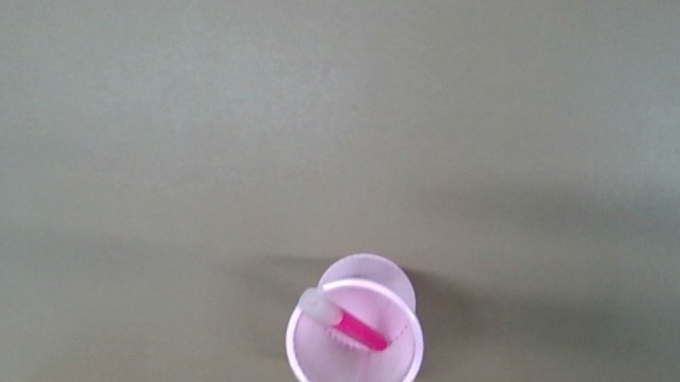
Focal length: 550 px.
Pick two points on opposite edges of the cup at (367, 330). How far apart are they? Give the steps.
Physical span ~ 8.9 cm
Opposite edges: (286, 348), (418, 320)
Span in the image = sqrt((418 - 286)**2 + (348 - 320)**2) = 135 px
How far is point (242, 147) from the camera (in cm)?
44.9
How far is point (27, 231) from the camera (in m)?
0.488
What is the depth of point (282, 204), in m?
0.452
